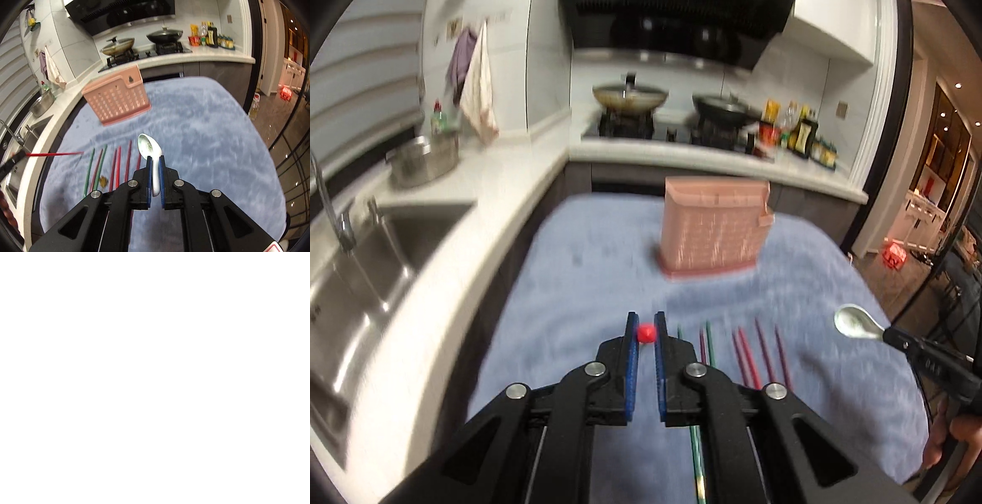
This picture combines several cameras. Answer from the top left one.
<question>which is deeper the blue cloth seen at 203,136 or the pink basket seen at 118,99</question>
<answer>The pink basket is further away.</answer>
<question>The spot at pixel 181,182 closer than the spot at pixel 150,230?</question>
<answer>Yes.</answer>
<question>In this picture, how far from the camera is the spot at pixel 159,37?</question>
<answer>It's about 74.8 cm away.</answer>
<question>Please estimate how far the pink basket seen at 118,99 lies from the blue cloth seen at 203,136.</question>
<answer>The distance is about 26.3 cm.</answer>
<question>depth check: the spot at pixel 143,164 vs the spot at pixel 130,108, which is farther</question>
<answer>the spot at pixel 130,108</answer>
